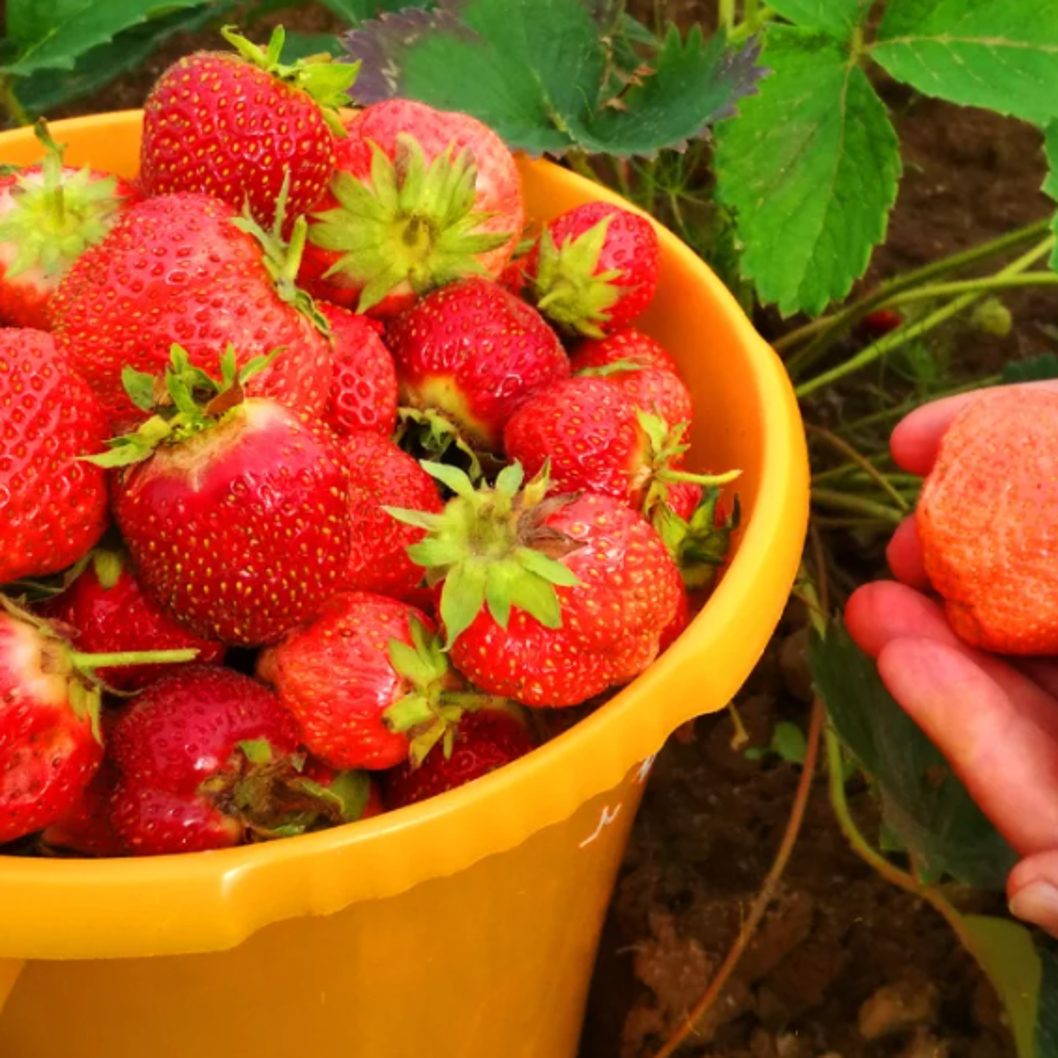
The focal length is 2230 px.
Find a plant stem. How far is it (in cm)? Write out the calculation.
Position in the image: (916, 326)
Endpoints: (798, 396), (1053, 244)
Apparent size = sqrt((1053 - 798)^2 + (396 - 244)^2) = 297 px
Real size: about 8.1 cm
Depth = focal length * real size / apparent size = 2230 * 8.1 / 297 = 60.8 cm
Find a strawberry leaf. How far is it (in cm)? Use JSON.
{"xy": [1025, 12], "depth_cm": 50.9}
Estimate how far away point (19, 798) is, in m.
0.375
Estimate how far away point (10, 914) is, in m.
0.358
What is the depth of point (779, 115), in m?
0.515
